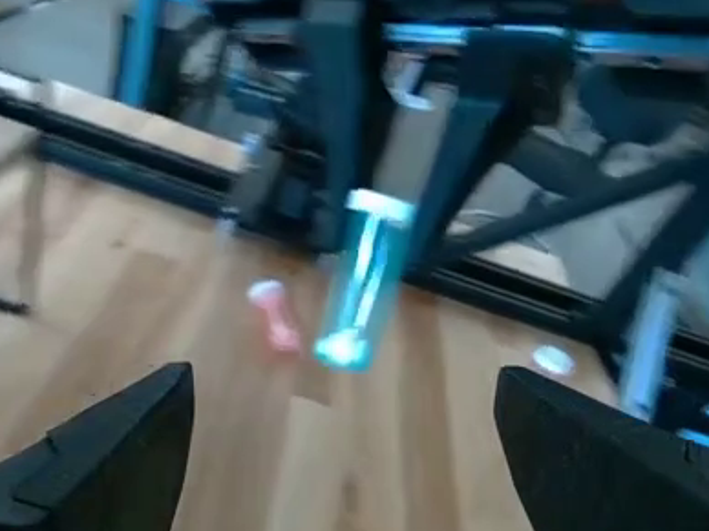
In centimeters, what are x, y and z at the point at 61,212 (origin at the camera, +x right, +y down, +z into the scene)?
(-27.0, -4.9, 52.3)

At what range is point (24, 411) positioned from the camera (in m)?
0.351

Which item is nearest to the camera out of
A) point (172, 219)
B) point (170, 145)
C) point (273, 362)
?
point (273, 362)

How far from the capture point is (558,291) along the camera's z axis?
0.694 meters

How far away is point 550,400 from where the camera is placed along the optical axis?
3.60 inches

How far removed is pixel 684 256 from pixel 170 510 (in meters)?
0.614

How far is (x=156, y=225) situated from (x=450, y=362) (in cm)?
30.7

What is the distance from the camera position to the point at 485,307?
644mm

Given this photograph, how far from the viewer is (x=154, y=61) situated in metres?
1.710

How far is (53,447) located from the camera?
0.218 ft

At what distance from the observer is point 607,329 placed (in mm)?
652

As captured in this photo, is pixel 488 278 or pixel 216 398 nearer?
pixel 216 398

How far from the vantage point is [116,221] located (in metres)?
0.540

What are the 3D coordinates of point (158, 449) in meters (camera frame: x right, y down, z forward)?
(-0.028, 0.026, 0.080)

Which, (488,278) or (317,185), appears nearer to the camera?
(317,185)

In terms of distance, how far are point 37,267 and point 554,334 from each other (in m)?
0.517

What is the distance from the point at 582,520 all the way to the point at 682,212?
0.566m

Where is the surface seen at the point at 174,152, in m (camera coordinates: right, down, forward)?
(-0.200, -0.125, 0.647)

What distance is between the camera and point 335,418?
443 millimetres

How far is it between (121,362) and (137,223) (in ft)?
0.602

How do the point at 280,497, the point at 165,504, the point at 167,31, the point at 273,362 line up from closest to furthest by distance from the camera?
1. the point at 165,504
2. the point at 280,497
3. the point at 273,362
4. the point at 167,31

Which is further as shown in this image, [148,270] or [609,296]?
[609,296]

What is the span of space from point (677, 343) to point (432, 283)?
0.974ft
